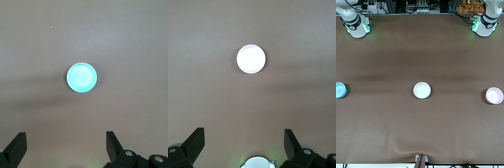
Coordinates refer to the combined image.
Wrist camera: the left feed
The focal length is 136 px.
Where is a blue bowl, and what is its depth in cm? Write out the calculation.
Position in the image: (81, 77)
Edges: (66, 77), (97, 77)
Size in pixels = 97 − 66 = 31 px
True size ≈ 12.7 cm
Depth = focal length × true size / size in pixels = 136 × 12.7 / 31 = 55.7 cm
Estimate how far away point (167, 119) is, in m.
0.618
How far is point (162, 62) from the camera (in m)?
0.563
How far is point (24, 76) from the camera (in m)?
0.587
